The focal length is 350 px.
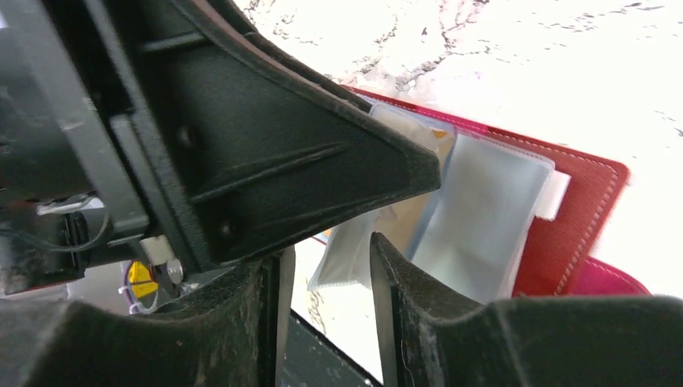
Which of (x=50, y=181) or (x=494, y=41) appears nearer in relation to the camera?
(x=50, y=181)

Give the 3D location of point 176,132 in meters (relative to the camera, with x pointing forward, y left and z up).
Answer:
(0.093, 0.044, 0.017)

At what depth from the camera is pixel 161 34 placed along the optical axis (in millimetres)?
86

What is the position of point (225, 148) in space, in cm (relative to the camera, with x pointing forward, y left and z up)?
(10.1, 3.4, 1.3)

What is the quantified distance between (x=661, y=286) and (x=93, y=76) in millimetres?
208

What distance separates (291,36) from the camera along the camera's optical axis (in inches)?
9.75

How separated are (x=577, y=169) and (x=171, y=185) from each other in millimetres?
160

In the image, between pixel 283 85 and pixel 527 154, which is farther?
pixel 527 154

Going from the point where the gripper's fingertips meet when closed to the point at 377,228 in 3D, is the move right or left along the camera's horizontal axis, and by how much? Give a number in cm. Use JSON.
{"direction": "right", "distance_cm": 2.2}

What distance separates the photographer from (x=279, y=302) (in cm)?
11.7

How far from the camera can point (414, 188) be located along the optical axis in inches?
4.64

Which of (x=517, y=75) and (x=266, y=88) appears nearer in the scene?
(x=266, y=88)

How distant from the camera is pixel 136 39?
83 millimetres

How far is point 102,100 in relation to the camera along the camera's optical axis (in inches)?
3.49

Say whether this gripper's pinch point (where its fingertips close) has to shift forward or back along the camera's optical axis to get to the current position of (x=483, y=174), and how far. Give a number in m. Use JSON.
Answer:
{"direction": "forward", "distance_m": 0.020}

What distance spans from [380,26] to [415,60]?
32 millimetres

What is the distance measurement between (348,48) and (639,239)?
0.179 metres

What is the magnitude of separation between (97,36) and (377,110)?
102mm

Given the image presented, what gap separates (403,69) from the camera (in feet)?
0.650

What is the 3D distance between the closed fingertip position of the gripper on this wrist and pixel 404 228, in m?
0.050

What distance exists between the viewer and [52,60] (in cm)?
8.2

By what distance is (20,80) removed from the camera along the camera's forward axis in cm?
9.0

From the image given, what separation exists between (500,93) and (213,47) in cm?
13.5

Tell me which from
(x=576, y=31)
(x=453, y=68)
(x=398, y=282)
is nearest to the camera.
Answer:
(x=398, y=282)

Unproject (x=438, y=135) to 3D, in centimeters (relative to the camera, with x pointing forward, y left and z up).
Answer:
(17.8, -4.8, 3.1)

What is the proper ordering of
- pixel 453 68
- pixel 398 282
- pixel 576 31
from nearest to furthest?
1. pixel 398 282
2. pixel 576 31
3. pixel 453 68

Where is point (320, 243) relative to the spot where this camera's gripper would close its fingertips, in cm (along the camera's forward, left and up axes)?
(10.0, 1.1, -1.6)
